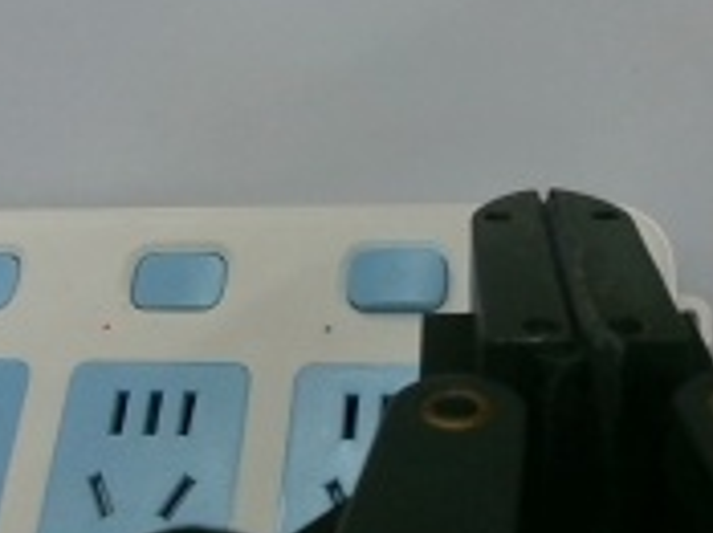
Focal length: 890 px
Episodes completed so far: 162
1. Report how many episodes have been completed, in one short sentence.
162 episodes have been completed so far.
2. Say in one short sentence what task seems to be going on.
The robot seems to be pressing or about to press a switch on a power strip.
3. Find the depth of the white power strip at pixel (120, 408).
Roughly 16.7 cm.
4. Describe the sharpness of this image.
The image is somewhat blurry and low in detail.
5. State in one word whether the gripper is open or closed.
Closed
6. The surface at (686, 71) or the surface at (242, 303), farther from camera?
It would be the surface at (686, 71).
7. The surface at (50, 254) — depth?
18.3 cm.
